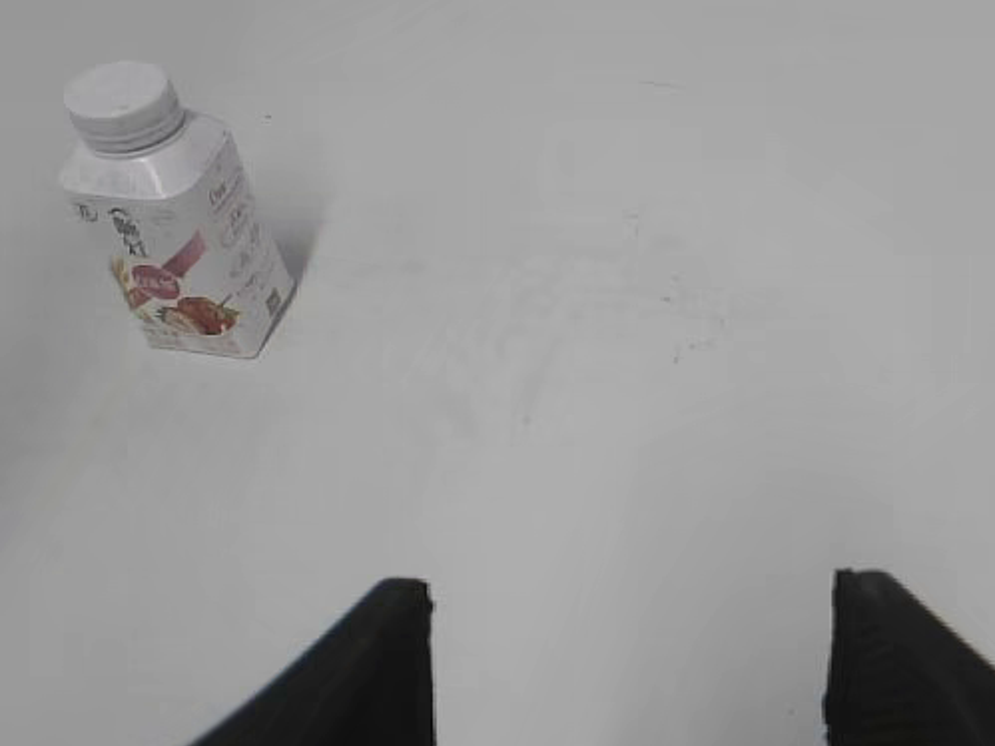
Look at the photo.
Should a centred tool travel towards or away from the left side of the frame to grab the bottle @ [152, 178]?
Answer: towards
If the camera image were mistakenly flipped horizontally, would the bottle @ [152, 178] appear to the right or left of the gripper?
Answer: right
